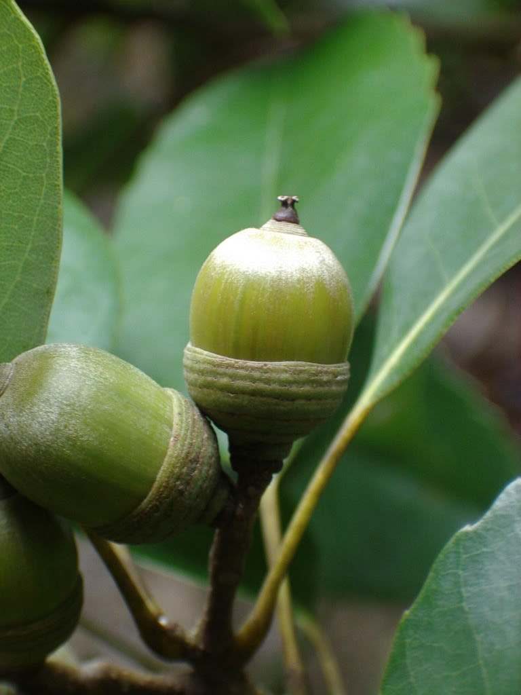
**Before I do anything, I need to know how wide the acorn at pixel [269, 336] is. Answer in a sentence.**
To grasp the acorn at pixel [269, 336], the gripper must open about 13mm.

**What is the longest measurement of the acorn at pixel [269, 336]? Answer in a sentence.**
Taking its longest dimension, the acorn at pixel [269, 336] measures about 21mm.

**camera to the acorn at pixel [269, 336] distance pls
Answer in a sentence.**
The acorn at pixel [269, 336] appears at a camera distance of 110mm.

